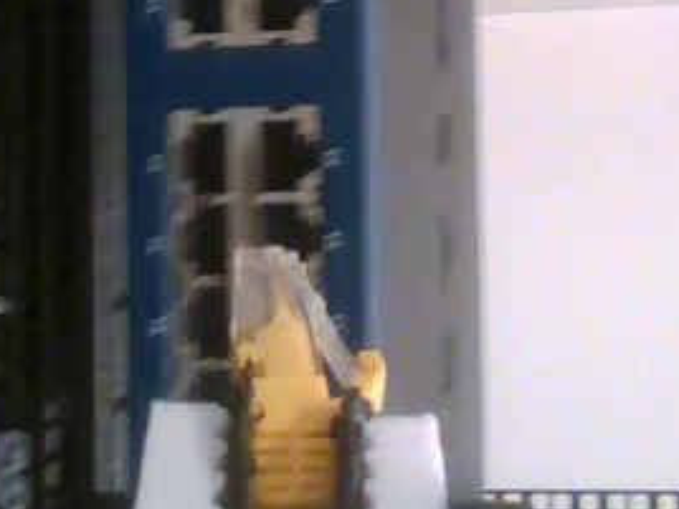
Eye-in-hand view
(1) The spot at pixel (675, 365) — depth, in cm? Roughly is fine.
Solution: Its depth is about 353cm.
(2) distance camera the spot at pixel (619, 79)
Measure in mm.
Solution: Its depth is about 3593mm.
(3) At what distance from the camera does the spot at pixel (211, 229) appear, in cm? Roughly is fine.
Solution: It's about 27cm away.
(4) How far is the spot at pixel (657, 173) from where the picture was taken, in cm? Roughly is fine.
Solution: Close to 356cm.
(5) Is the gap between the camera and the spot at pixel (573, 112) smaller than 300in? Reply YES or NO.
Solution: YES
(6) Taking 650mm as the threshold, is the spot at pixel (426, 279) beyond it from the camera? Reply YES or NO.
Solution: NO
